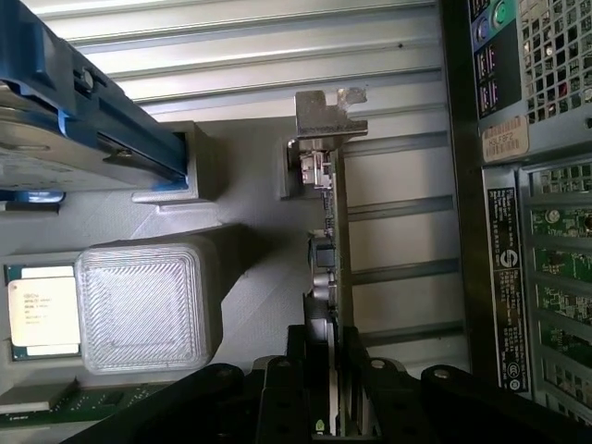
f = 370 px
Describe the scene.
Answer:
A black gripper holds a thin circuit card with a metal bracket, seen from above. Other computer parts sit on the left in and around gray holders, and the back of a computer case is on the right. A ridged, light-colored surface lies underneath.
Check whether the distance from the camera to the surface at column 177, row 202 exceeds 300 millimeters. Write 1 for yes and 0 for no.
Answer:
0
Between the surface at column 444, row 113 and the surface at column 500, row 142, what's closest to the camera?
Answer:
the surface at column 500, row 142
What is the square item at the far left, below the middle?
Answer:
A CPU chip
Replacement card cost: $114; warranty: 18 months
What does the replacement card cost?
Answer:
$114
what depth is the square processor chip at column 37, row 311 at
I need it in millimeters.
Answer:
around 199 millimeters
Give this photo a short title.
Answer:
Robot Gripper Handling Computer Parts
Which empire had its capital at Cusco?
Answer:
The Inca Empire
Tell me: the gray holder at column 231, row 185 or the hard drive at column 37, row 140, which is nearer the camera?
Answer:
the hard drive
